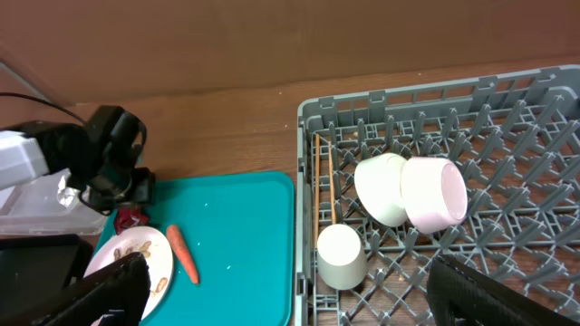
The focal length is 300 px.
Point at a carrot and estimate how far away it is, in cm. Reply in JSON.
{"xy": [174, 234], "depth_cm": 56.1}
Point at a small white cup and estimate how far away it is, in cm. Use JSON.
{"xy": [341, 256], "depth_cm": 37.4}
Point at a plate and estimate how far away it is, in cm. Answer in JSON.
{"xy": [128, 243], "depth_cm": 59.3}
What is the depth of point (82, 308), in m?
0.07
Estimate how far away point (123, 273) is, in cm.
8.2
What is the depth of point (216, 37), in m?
0.67
